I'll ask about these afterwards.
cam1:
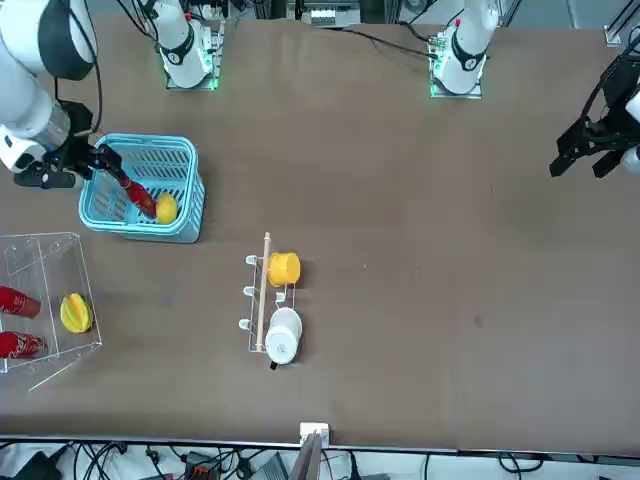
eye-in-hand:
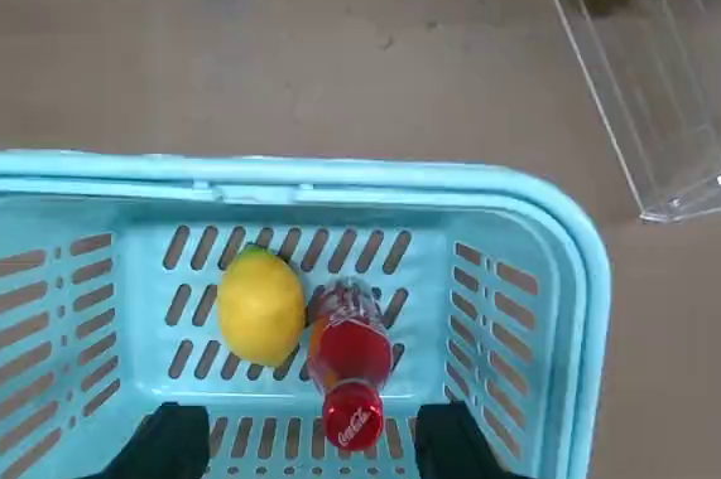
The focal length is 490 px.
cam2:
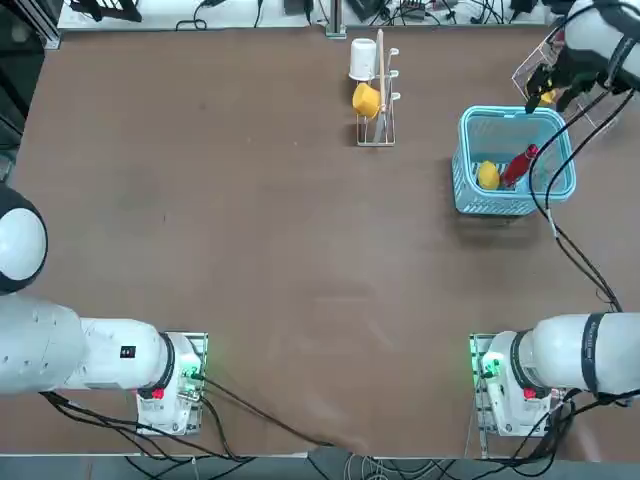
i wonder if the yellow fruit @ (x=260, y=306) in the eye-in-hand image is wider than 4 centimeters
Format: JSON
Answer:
{"result": true}
